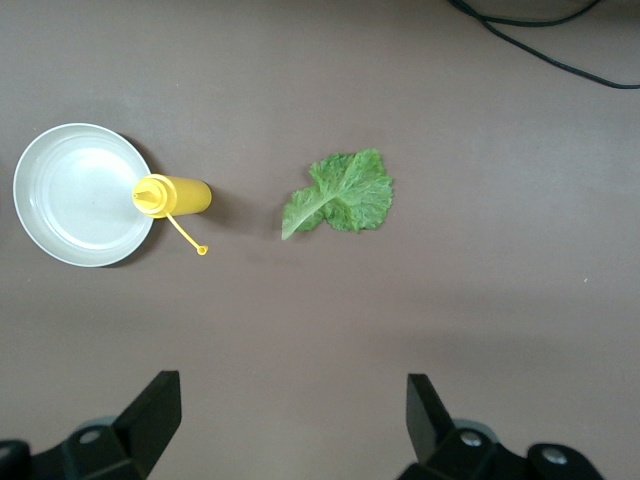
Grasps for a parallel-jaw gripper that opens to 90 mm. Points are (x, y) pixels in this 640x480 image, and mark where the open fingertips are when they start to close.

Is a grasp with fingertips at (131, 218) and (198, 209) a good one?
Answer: Yes

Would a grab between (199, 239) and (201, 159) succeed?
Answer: No

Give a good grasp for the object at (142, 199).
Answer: [[156, 234], [161, 154]]

